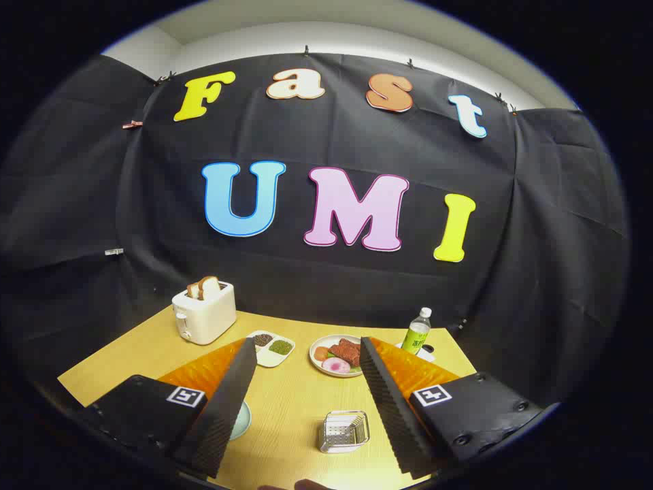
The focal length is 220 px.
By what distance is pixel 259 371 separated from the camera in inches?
19.26

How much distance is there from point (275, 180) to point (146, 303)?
0.970 m

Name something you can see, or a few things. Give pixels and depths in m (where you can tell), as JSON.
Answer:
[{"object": "pale green plate", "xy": [242, 419]}, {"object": "food plate", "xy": [320, 353], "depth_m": 0.589}, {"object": "table", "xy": [293, 402], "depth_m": 0.386}, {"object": "wire cutlery holder", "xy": [343, 431]}, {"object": "bottle", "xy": [415, 332], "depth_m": 0.523}]

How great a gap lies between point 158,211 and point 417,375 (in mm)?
1075

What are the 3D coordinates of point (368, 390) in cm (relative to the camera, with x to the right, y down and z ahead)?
(11.4, 41.8, 44.3)

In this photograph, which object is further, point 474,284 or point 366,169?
point 474,284

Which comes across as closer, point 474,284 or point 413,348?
point 413,348

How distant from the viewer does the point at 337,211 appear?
0.791m

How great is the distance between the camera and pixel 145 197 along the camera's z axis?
75.9cm

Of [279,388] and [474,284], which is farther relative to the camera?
[474,284]

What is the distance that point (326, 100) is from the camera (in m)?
0.720

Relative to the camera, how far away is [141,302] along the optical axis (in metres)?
0.822

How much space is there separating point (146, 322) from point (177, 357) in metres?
0.276

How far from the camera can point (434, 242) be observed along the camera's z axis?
2.695ft

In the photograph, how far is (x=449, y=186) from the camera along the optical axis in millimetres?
788

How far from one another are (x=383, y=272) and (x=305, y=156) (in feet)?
1.901

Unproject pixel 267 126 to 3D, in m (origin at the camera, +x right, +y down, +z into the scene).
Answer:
(-0.218, -0.529, 0.731)

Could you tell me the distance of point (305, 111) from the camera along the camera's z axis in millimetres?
726
